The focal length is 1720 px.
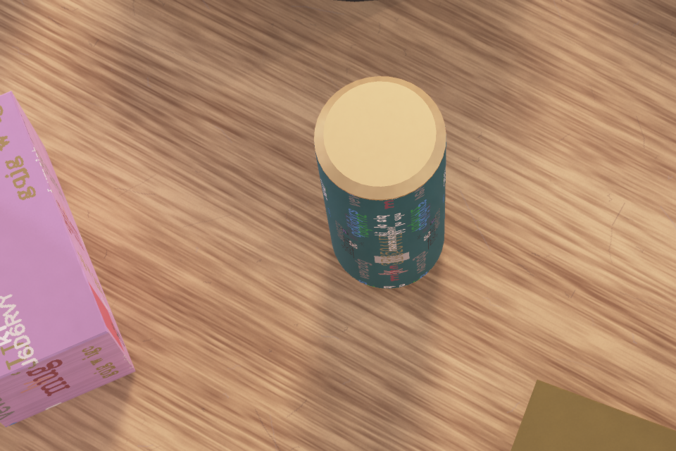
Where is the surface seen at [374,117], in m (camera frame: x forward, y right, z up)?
(0.686, 0.014, 0.043)

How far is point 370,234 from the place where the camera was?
2.372ft

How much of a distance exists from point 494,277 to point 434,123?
13.9 cm

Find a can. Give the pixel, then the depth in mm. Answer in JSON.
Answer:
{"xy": [383, 180], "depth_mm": 678}

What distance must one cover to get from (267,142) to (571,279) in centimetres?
15.9

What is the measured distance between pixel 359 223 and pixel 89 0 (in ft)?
0.74

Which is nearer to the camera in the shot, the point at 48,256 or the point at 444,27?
the point at 48,256

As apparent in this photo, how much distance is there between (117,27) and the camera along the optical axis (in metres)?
0.85

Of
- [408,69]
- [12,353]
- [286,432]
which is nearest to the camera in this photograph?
[12,353]

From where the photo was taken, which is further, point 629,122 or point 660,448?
point 629,122

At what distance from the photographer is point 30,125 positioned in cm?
79.8

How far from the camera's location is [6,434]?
790 mm

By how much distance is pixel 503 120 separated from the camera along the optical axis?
82.7cm

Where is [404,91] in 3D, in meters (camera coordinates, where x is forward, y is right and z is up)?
(0.689, 0.027, 0.054)

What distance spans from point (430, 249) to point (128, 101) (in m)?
0.17

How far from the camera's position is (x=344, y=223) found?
0.72m

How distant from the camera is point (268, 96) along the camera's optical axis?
83.7cm

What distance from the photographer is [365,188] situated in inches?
26.69
